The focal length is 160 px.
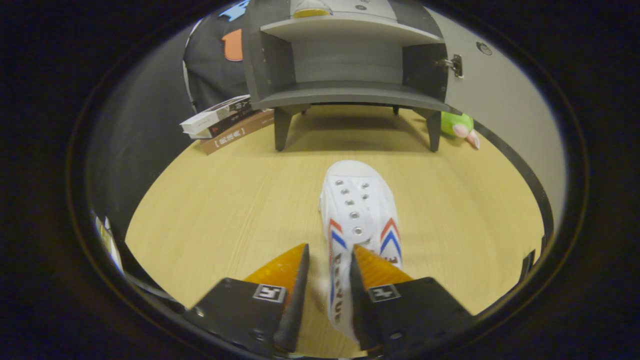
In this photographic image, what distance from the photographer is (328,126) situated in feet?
1.362

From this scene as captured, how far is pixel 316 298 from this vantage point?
118 millimetres

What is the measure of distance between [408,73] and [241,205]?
1.828 feet

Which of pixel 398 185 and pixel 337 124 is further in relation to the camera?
pixel 337 124

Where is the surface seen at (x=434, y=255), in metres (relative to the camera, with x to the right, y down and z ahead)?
(0.128, 0.098, 0.136)

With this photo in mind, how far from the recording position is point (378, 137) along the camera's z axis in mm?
358

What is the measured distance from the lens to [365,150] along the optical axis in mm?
318

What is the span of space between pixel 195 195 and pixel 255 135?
0.843ft

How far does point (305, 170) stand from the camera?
275 millimetres

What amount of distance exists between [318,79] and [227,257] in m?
0.549

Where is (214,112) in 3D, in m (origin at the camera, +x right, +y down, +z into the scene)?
(-0.294, -0.214, 0.314)

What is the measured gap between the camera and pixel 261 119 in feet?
1.401

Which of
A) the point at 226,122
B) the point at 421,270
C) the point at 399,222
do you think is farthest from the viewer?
the point at 226,122

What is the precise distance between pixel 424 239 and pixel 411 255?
0.099 feet

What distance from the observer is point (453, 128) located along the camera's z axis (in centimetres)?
30.7

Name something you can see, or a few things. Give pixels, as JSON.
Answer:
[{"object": "metal hinge", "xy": [454, 65]}]

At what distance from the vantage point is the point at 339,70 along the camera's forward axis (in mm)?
375
